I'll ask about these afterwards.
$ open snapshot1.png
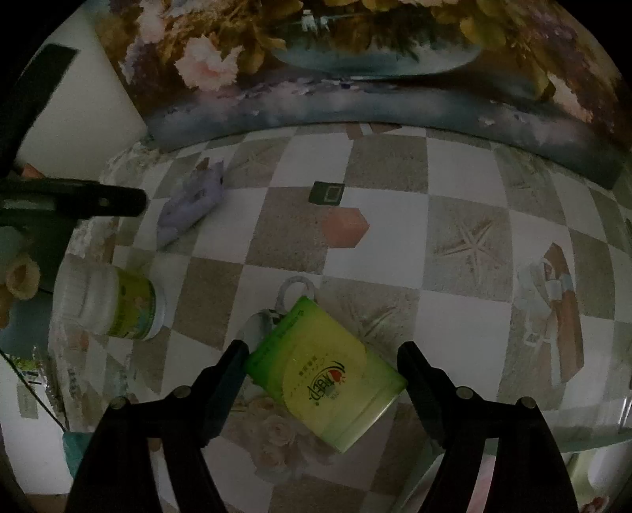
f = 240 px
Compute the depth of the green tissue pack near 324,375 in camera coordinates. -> 95 millimeters.
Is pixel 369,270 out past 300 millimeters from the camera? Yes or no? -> No.
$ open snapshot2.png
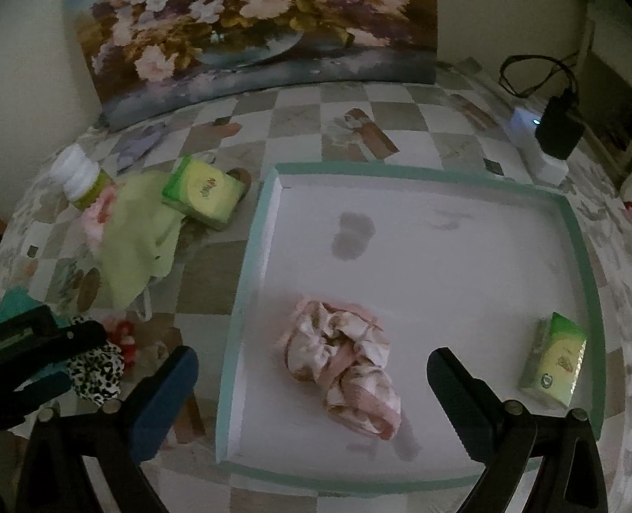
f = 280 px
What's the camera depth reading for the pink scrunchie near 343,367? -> 151 millimeters.
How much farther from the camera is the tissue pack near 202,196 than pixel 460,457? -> 86 millimeters.
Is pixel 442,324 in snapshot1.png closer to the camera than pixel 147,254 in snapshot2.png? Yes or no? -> Yes.
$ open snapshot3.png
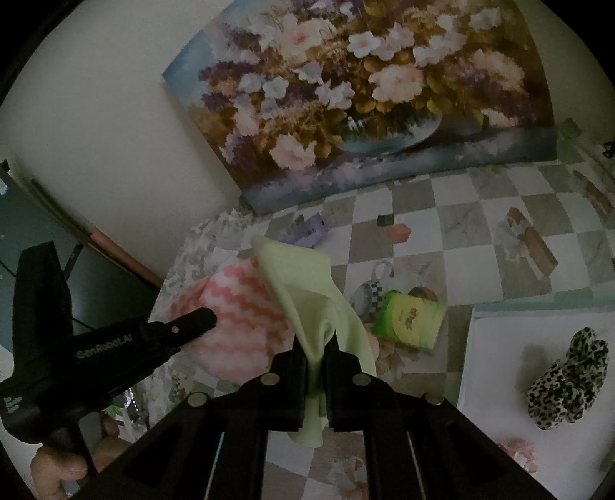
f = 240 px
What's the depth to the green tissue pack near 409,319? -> 204 millimeters.
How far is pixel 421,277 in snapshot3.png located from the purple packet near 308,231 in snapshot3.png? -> 179 millimeters.
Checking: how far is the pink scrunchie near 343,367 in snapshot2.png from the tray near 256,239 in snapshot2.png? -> 110 millimeters.
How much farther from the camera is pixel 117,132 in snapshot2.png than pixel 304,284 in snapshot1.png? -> 245 millimeters.
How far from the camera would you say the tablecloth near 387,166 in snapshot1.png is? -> 166 millimeters.
